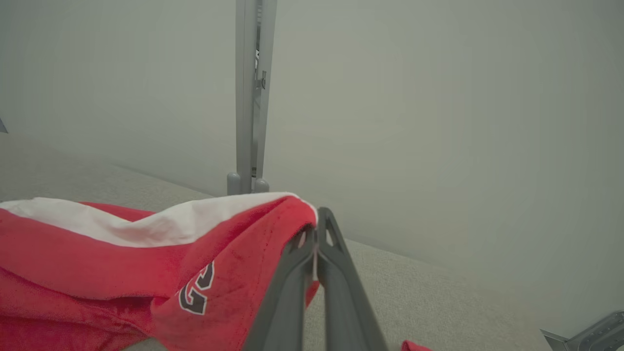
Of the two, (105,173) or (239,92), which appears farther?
(239,92)

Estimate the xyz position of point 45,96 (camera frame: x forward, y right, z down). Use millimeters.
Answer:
(690, -805, -239)

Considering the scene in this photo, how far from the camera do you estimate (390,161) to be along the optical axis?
53.7 centimetres

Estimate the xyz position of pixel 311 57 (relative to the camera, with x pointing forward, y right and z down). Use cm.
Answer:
(47.4, 0.3, -23.2)

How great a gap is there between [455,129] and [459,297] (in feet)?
1.039

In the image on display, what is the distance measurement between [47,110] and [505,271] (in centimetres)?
140.9

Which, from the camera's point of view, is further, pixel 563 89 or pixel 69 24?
pixel 69 24

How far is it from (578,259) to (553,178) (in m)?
0.243

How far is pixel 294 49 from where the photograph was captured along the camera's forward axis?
18.72 inches

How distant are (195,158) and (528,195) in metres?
0.803

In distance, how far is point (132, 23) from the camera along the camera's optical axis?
0.515 meters

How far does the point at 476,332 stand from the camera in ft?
0.812

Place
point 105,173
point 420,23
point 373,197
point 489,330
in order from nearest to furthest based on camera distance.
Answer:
point 489,330 → point 105,173 → point 420,23 → point 373,197

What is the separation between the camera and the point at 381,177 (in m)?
0.561

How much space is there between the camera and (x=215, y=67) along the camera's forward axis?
0.525m

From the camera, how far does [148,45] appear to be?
0.534 metres

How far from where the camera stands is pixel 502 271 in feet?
1.957

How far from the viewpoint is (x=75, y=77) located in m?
0.628

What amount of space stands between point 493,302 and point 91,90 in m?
0.978

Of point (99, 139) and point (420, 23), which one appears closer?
point (420, 23)

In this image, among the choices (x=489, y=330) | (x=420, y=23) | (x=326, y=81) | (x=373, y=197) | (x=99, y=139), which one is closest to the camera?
(x=489, y=330)

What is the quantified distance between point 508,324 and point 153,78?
2.605 ft

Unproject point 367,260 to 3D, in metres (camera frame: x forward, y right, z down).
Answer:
(0.303, 0.072, 0.108)
